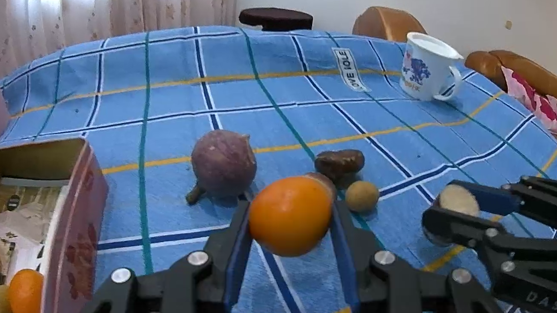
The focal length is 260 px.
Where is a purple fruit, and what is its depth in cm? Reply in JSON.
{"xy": [222, 165], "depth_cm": 16.7}
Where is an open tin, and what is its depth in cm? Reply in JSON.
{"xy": [72, 192], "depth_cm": 11.8}
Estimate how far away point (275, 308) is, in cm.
12.8
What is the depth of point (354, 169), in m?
0.209
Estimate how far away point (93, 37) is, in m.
0.871
